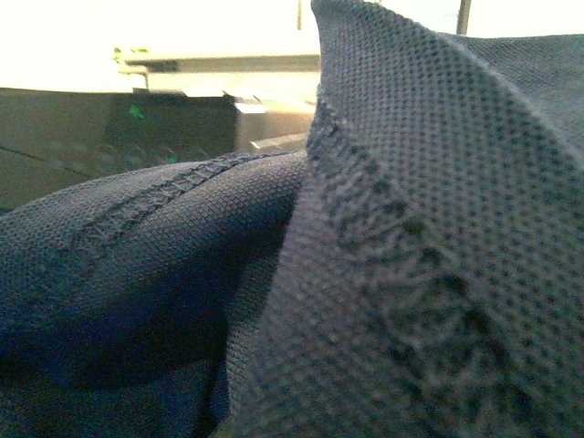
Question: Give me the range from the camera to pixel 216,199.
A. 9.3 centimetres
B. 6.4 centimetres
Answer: B

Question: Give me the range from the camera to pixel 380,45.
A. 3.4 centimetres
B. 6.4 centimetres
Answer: B

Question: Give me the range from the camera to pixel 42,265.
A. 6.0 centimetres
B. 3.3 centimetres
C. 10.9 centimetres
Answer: A

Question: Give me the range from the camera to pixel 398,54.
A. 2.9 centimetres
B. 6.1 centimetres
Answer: B

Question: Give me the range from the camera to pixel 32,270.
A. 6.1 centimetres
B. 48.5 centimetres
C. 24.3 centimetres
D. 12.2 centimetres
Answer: A

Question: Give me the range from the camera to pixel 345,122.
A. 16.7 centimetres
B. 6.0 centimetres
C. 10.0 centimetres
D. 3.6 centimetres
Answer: B

